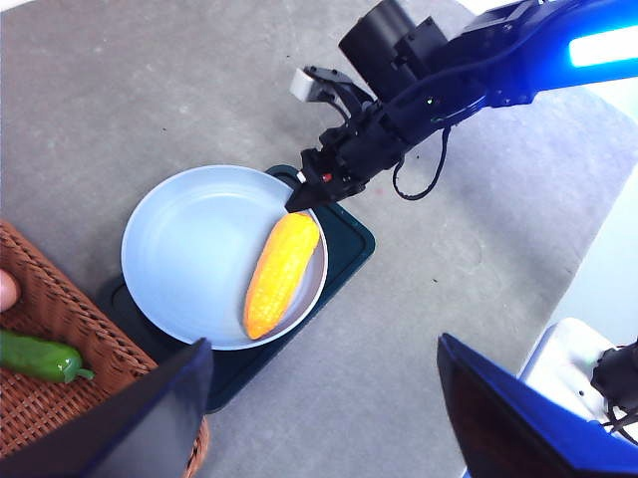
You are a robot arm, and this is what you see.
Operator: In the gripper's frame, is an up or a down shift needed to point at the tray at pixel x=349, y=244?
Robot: Down
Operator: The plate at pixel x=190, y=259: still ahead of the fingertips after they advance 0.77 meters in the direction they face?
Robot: No
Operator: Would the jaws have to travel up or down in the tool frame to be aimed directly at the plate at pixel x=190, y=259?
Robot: Down
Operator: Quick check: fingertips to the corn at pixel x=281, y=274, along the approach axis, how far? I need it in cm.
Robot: 30.6 centimeters
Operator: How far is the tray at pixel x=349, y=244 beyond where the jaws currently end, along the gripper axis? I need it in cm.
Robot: 39.3 centimeters
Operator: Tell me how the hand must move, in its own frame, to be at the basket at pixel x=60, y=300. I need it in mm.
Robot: 221 millimeters to the left; 107 millimeters down; 229 millimeters forward
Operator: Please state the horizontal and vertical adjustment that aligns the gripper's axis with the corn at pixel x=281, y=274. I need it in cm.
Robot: 4.6 centimeters to the left; 12.0 centimeters down
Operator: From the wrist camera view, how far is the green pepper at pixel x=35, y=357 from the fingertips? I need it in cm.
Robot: 34.2 centimeters
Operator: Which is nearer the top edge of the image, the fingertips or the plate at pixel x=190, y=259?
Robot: The plate at pixel x=190, y=259
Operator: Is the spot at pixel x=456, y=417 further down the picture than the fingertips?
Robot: Yes
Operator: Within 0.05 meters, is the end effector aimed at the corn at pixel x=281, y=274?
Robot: No
